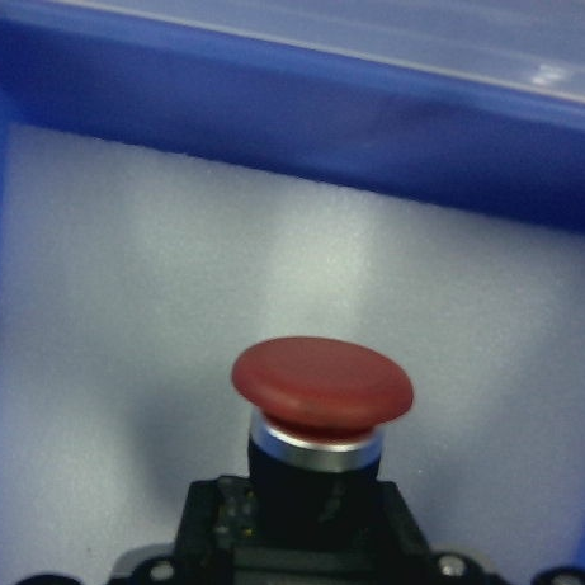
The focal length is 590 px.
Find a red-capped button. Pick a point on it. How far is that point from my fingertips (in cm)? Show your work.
Where the fingertips would meet: at (292, 517), depth ≈ 16.0 cm
Red-capped button: at (317, 387), depth ≈ 13.0 cm
Ahead = object depth - fingertip depth = 13.0 - 16.0 = -3.0 cm
Right of the fingertips ≈ 0.3 cm
Down from the fingertips ≈ -3.9 cm
Straight-line distance = sqrt(ahead^2 + right^2 + down^2) = sqrt((-3.0)^2 + 0.3^2 + (-3.9)^2) = 4.9 cm
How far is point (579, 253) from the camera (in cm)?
15.4
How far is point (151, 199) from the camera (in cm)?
15.5
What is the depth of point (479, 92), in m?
0.110
